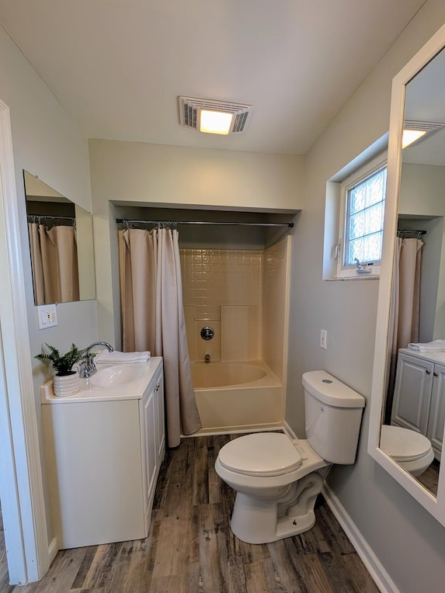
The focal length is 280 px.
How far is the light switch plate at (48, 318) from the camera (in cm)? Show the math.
Edges: (47, 305), (47, 328)
Physical size ≈ 12.0 cm
Size in pixels = 328 - 305 = 23 px
Depth = focal length · physical size / size in pixels = 280 · 12.0 / 23 = 146.1 cm
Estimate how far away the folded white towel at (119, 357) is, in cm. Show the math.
Edges: (96, 357), (150, 355)
Physical size ≈ 38.1 cm
Size in pixels = √((150 - 96)² + (357 - 355)²) = 54 px
Depth = focal length · physical size / size in pixels = 280 · 38.1 / 54 = 197.6 cm
